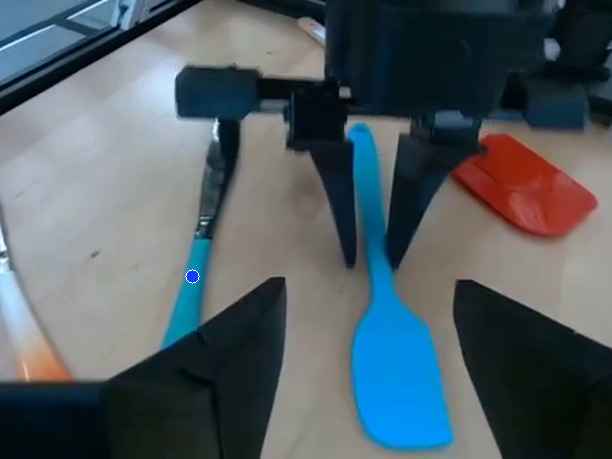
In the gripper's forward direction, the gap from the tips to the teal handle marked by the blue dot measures 3.6 inches.
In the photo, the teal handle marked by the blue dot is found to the left of the gripper.
